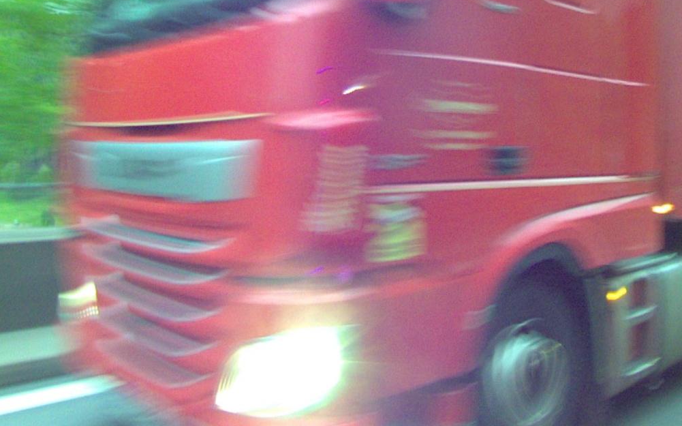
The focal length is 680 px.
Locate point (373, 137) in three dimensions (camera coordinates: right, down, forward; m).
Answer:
(0.12, -0.28, 2.61)

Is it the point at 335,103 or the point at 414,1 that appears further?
the point at 335,103

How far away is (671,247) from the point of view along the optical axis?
4.57 m

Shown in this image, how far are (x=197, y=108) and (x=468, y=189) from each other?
59.6 inches

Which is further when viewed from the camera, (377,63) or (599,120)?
(599,120)

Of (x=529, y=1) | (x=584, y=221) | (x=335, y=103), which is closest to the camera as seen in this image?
(x=335, y=103)

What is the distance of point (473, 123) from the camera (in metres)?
2.82

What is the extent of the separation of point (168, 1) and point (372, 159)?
2.25 metres

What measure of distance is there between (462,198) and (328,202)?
0.54 meters

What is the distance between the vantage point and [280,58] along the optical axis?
299cm

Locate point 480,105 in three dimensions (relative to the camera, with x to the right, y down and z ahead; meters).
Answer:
(0.59, -0.44, 2.85)

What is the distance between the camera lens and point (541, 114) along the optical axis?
3.12 m

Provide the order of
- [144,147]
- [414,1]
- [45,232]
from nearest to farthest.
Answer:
1. [414,1]
2. [144,147]
3. [45,232]

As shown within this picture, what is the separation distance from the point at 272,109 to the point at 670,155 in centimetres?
246

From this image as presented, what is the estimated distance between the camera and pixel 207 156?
3494 mm

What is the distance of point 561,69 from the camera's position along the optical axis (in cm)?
327

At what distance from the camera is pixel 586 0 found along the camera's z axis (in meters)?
3.38

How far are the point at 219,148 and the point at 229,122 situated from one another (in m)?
0.16

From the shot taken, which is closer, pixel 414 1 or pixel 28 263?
pixel 414 1

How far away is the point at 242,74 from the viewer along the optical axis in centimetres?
320

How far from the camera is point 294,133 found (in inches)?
116

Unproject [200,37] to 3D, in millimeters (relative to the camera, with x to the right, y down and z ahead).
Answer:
(-733, -877, 3450)

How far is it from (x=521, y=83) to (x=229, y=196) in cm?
148
